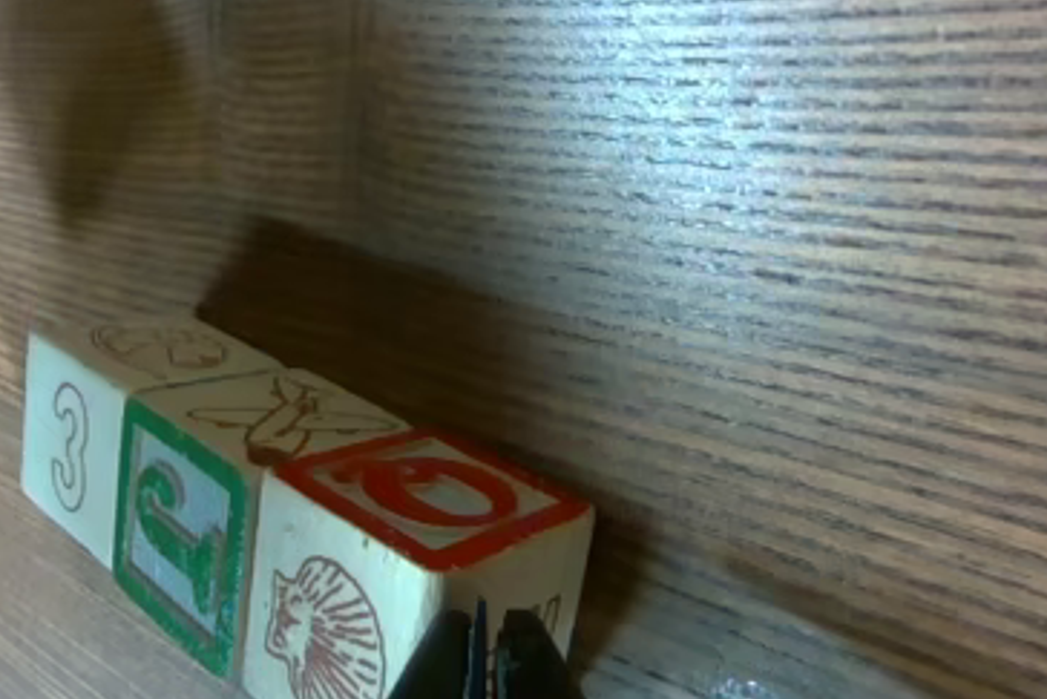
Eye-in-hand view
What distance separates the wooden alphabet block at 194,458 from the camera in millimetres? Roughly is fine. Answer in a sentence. I'd estimate 119 mm.
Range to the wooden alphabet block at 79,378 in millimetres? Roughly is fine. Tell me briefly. Estimated at 138 mm.
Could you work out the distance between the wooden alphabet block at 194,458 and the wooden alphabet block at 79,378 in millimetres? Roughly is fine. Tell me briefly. Close to 31 mm.
